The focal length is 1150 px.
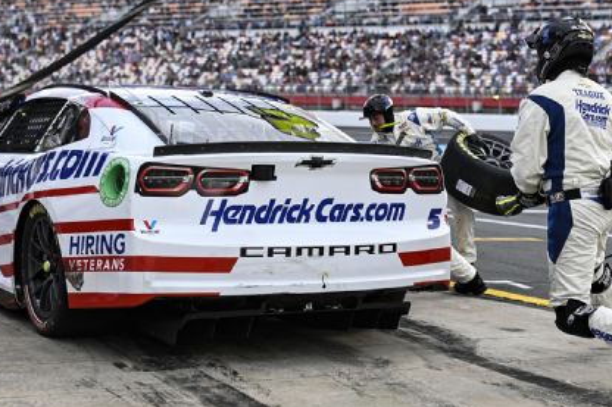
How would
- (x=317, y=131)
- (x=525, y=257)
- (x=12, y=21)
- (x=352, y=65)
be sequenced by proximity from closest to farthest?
1. (x=317, y=131)
2. (x=525, y=257)
3. (x=352, y=65)
4. (x=12, y=21)

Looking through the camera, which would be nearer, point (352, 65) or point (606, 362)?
point (606, 362)

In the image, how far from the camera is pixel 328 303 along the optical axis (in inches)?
218

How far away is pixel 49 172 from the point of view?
613cm

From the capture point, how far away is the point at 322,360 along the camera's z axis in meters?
5.64

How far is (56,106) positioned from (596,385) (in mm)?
3440

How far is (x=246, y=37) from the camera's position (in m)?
56.0

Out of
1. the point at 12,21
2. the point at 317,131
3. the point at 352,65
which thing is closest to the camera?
the point at 317,131

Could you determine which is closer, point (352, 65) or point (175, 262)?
point (175, 262)

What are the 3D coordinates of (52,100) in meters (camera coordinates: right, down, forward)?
(-1.46, -0.60, 6.80)

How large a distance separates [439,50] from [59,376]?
43.6 m

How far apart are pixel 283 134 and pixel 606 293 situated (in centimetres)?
185

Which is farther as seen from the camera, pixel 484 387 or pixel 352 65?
pixel 352 65

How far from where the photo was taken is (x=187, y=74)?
55321 millimetres

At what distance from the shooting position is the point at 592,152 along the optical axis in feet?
17.0

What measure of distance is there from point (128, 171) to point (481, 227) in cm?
766

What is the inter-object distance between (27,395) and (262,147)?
1.53m

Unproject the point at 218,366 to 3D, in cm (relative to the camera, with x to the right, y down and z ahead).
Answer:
(-40, 75, 548)

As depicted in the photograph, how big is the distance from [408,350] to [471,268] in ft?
6.24

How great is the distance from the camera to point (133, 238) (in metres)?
5.30

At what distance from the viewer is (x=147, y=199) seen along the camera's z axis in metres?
5.35

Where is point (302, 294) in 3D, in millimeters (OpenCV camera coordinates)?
(-14, 422, 5427)

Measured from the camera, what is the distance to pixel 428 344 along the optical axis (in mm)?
6053
